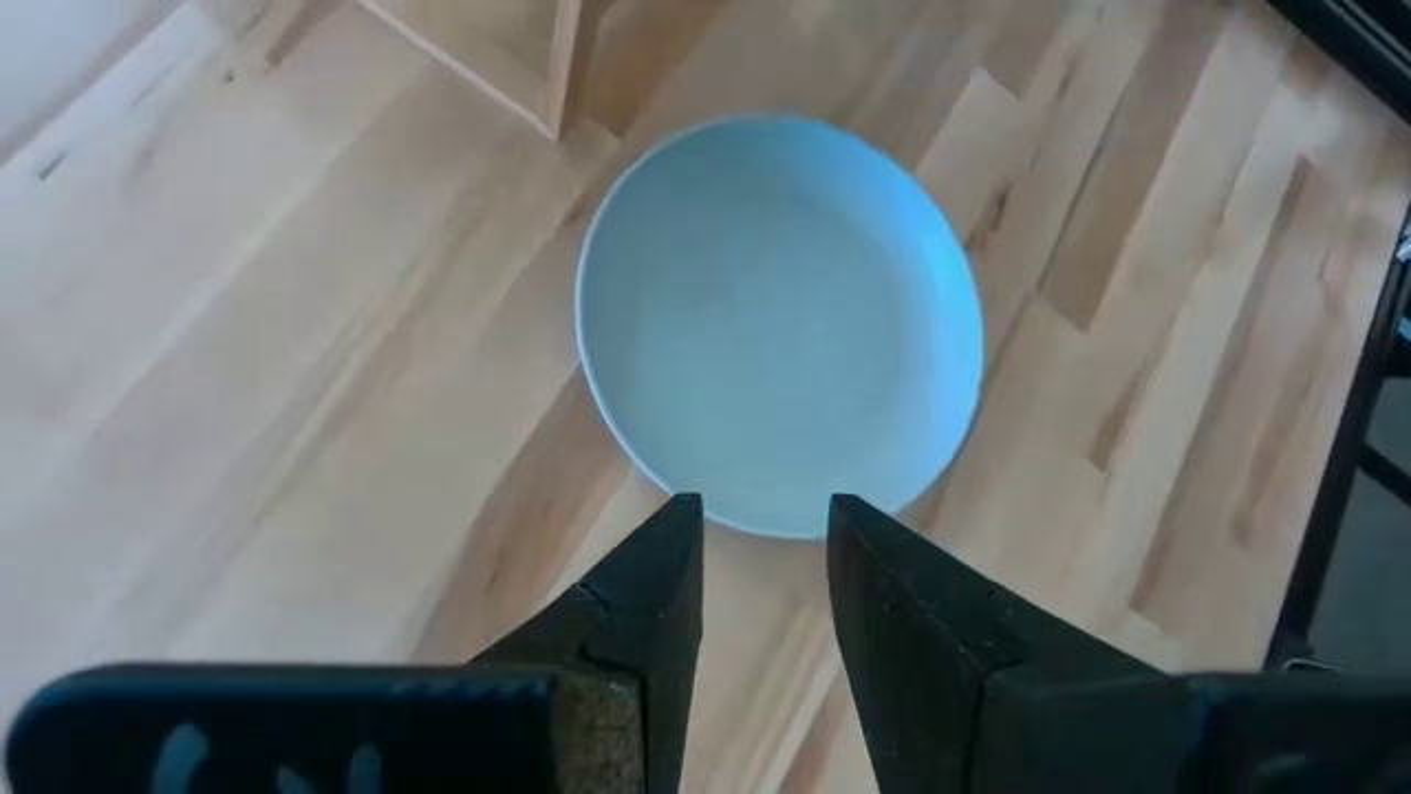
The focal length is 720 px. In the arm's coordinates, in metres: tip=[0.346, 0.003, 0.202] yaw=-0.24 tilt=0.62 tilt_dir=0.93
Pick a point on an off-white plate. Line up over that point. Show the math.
Off-white plate: pixel (781, 329)
Going straight down, the gripper lands at: (604, 549)
Offset right in the image: about 0.082 m
Offset up in the image: about 0.105 m
Image right, in the arm's axes = (cos(yaw), sin(yaw)) = (cos(-0.24), sin(-0.24)) = (0.971, -0.238)
Image up, in the arm's axes = (-sin(yaw), cos(yaw)) = (0.238, 0.971)
Move = offset right * image right + offset up * image up = 0.082 * (0.971, -0.238) + 0.105 * (0.238, 0.971) = (0.105, 0.082) m
Target = tip + move = (0.346, 0.003) + (0.105, 0.082) = (0.451, 0.085) m
Distance to move = sqrt(0.105^2 + 0.082^2) = 0.133 m
Lined up before the move (within 0.02 m)? 0.133 >= 0.02, so no
